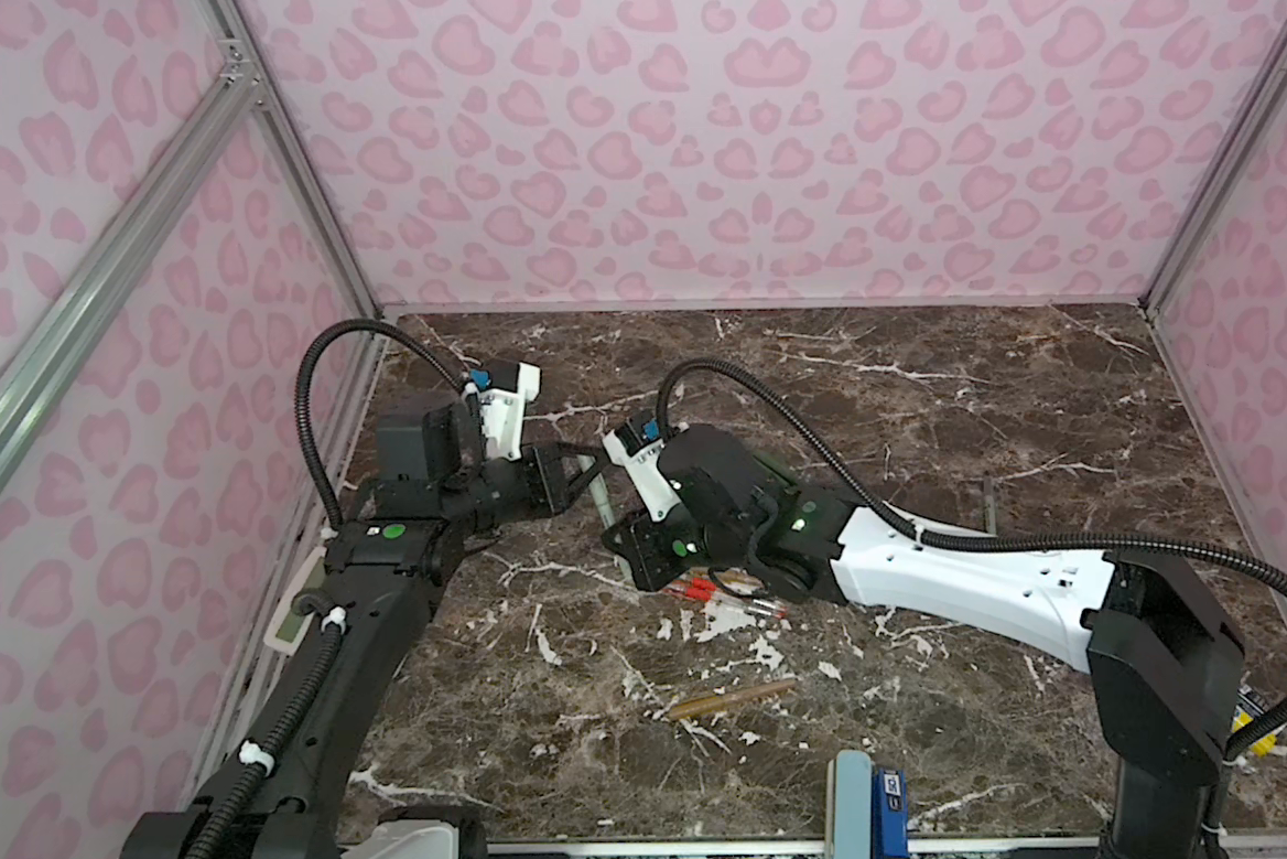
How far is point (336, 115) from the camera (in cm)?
102.5
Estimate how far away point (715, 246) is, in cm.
118.8
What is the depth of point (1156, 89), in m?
1.008
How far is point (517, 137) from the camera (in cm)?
105.8
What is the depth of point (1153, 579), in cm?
48.3
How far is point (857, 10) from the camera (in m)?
0.937
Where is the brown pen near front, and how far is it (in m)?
(681, 710), 0.857 m
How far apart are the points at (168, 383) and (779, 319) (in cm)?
76.0
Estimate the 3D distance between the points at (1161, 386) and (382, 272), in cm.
112.0
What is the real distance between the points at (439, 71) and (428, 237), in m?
0.265
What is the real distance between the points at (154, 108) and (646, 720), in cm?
79.2
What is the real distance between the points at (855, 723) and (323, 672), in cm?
55.3
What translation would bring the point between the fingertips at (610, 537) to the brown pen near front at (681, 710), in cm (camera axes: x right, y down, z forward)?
6.7, 18.9, 4.6
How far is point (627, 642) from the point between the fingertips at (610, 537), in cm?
16.5
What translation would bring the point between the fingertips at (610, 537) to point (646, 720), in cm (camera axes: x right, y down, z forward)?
3.1, 19.9, 4.6
